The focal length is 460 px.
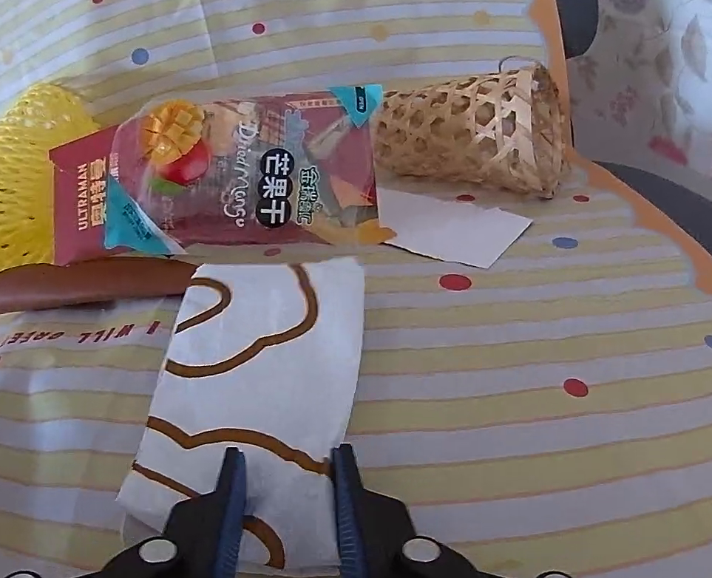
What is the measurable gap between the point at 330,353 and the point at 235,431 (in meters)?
0.039

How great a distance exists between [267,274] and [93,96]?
284 mm

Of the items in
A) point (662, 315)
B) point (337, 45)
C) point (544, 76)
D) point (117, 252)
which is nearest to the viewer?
point (662, 315)

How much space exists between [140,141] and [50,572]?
214 mm

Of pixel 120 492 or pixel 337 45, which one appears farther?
pixel 337 45

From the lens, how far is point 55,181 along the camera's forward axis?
0.239 m

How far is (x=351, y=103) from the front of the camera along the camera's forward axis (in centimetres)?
23.6

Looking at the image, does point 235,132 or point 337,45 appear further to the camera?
point 337,45

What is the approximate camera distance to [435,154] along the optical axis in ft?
0.988

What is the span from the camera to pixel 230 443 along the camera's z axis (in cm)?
12.2

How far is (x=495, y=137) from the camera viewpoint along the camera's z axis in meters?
0.262

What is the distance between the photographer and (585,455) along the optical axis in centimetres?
12.2

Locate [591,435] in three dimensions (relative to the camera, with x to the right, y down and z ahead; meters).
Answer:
(0.078, 0.044, 0.128)

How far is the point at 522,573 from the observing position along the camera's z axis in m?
0.095

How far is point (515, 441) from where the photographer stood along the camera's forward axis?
0.130 m

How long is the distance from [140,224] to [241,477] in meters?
0.167

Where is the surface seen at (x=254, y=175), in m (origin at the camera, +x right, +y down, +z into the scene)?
(-0.050, -0.059, 0.225)

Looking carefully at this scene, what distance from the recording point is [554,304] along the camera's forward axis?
0.619ft

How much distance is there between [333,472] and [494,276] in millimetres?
136

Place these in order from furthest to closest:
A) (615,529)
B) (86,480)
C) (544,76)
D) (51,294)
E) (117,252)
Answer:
(544,76) → (117,252) → (51,294) → (86,480) → (615,529)

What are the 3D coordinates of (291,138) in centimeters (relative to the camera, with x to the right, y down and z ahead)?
(-3.2, -8.0, 23.1)

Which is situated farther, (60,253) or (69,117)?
(69,117)

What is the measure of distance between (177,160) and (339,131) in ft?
0.284
